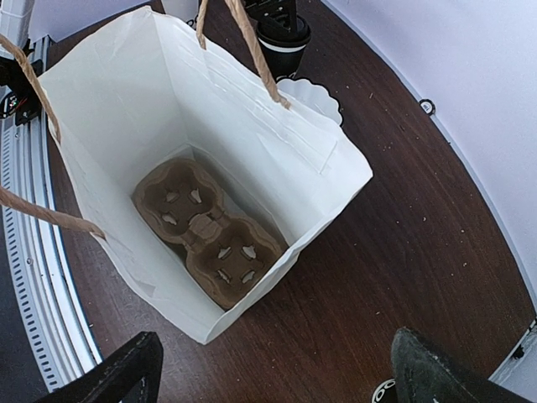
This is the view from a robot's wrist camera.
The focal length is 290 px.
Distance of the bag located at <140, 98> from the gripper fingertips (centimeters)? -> About 25 centimeters
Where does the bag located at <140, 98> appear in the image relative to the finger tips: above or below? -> Above
